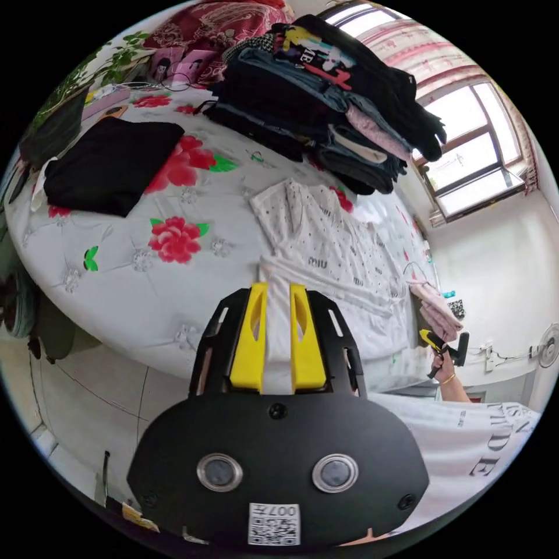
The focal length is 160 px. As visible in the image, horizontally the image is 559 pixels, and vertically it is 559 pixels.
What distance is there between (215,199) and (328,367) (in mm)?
333

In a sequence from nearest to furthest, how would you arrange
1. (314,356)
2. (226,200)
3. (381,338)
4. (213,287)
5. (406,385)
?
(314,356) → (213,287) → (226,200) → (381,338) → (406,385)

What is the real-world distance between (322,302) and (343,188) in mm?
707

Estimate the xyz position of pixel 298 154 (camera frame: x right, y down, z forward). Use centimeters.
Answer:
(5.4, -44.8, 45.7)

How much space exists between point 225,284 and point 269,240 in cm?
13.1

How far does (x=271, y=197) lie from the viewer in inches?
14.16

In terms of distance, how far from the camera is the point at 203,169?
0.279 metres

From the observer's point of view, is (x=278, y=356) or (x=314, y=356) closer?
(x=314, y=356)

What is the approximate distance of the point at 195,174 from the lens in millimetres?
267

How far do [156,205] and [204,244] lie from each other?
12.0 cm

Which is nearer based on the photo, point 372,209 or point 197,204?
point 197,204

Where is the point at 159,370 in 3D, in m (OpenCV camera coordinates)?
(-0.183, 0.126, 0.182)

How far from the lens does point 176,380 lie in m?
0.203

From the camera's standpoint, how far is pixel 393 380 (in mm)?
443

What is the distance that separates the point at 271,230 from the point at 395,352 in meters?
0.583

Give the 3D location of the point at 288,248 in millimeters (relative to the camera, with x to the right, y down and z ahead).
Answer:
(12, -77, 346)

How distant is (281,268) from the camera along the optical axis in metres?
0.321

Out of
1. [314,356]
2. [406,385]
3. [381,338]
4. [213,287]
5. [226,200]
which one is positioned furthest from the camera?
[406,385]

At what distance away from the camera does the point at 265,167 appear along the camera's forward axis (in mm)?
382

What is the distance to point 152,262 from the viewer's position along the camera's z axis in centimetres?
19.6

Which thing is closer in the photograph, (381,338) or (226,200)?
(226,200)

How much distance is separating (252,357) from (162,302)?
19.7cm

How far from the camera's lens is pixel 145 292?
18.1 cm
